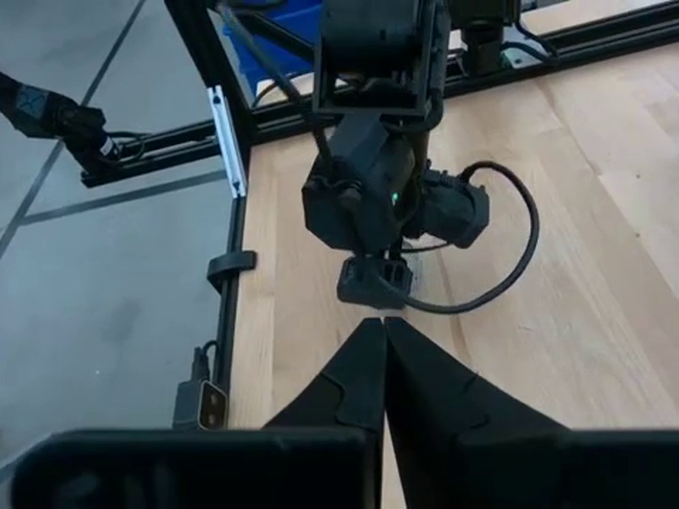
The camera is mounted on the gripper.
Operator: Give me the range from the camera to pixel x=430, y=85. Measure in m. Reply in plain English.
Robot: The distance from the camera to pixel x=430, y=85 is 0.276 m.
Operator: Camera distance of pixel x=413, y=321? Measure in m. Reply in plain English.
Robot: Pixel x=413, y=321 sits 0.446 m from the camera.
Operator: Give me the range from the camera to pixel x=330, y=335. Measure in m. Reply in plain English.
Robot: Pixel x=330, y=335 appears at a camera distance of 0.459 m.
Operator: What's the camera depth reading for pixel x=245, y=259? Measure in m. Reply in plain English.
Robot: The camera is separated from pixel x=245, y=259 by 0.542 m.
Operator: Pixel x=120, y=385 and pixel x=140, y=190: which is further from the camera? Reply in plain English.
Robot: As for pixel x=120, y=385 and pixel x=140, y=190, the farther away is pixel x=140, y=190.
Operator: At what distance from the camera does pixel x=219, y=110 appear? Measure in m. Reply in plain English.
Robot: Relative to the camera, pixel x=219, y=110 sits at a depth of 0.618 m.
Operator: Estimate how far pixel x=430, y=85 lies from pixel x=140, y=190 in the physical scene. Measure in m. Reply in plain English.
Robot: The vector from pixel x=140, y=190 to pixel x=430, y=85 has a length of 2.150 m.
